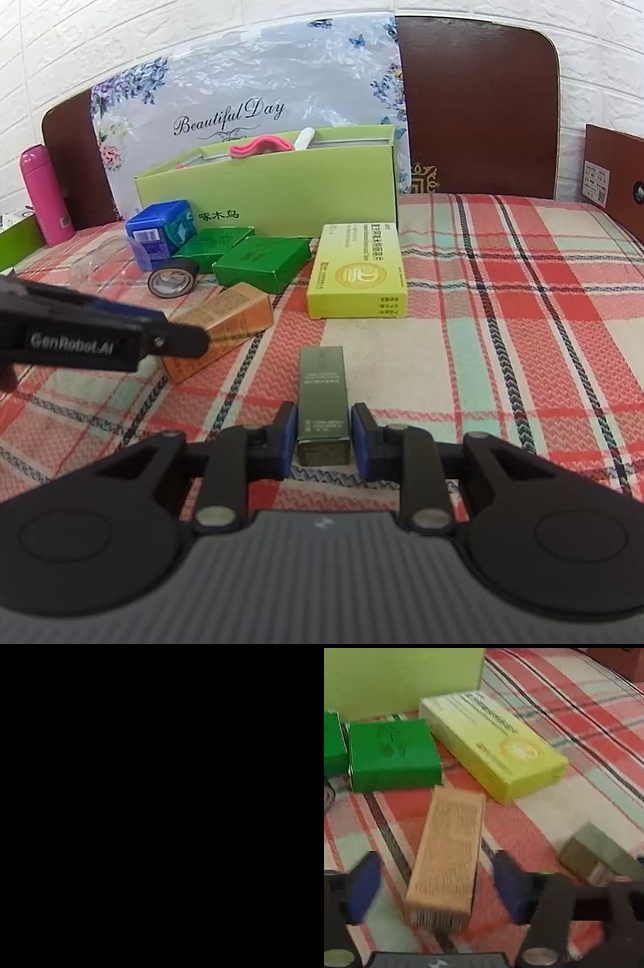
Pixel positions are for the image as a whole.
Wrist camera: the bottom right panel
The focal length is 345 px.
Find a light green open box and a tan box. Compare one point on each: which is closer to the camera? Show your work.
Light green open box: at (331, 669), depth ~ 25.2 cm
Tan box: at (448, 855), depth ~ 15.0 cm
Compare the depths: 15.0 < 25.2
Closer: tan box
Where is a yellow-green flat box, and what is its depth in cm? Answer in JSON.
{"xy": [493, 746], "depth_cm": 25.4}
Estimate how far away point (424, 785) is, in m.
0.235
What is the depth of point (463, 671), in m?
0.308
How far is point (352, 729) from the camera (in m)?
0.250
